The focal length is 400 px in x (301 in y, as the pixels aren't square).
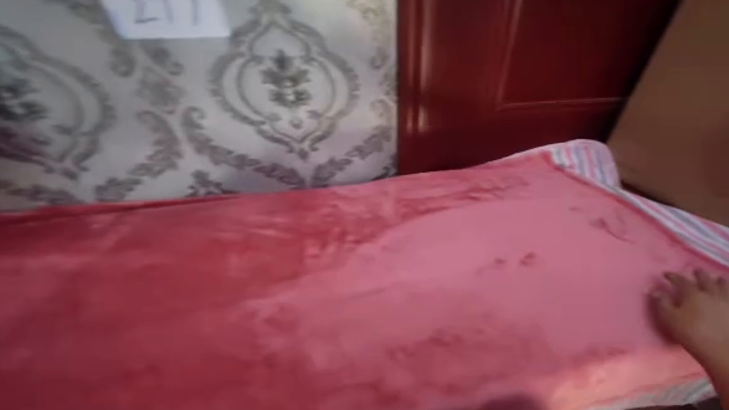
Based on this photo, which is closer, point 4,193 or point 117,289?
point 117,289

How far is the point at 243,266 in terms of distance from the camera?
21.29 inches

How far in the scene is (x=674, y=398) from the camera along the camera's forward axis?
58.5cm

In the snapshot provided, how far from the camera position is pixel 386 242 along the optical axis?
0.58m

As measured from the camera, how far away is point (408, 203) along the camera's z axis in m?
0.69

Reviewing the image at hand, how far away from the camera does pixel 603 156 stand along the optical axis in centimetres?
83.4

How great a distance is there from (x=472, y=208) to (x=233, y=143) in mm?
420

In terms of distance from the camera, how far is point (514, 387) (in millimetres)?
342

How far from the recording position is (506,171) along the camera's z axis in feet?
2.63

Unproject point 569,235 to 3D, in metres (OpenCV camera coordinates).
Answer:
(0.320, 0.061, 0.585)

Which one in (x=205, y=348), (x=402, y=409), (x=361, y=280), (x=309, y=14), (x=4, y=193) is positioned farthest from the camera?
(x=4, y=193)

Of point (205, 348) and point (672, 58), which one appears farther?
point (672, 58)

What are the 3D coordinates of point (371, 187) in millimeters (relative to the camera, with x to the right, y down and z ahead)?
(17, -39, 758)

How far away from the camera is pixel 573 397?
14.43 inches

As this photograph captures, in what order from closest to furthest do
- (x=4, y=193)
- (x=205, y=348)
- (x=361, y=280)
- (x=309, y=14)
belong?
(x=205, y=348) < (x=361, y=280) < (x=309, y=14) < (x=4, y=193)

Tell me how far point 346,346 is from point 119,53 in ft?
1.89

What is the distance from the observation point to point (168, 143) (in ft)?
2.31

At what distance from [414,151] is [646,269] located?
48.1cm

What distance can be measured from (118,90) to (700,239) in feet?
3.04

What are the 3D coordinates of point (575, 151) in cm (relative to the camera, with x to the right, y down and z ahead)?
(46.7, -15.3, 86.4)

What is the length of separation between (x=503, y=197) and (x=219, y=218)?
18.94 inches

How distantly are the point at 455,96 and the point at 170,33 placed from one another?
421 mm
